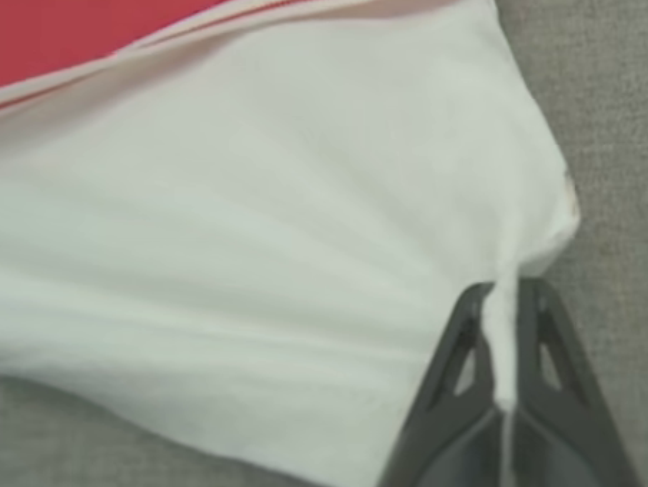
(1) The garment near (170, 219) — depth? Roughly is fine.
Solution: 0.15 metres
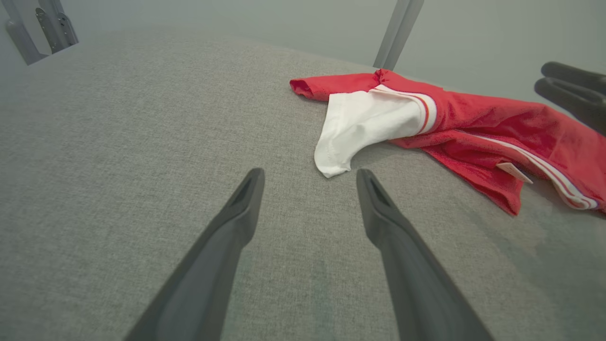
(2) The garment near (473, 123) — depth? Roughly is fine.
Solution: 0.22 metres
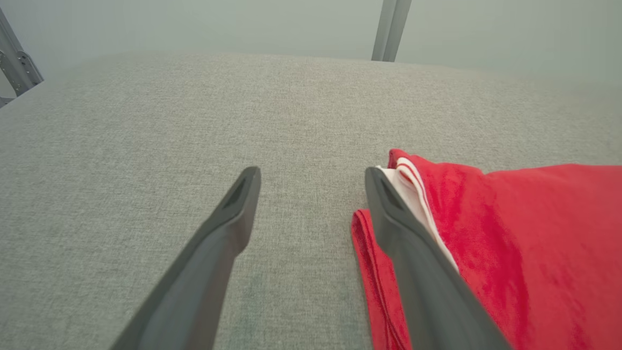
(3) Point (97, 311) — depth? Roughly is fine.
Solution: 0.13 metres
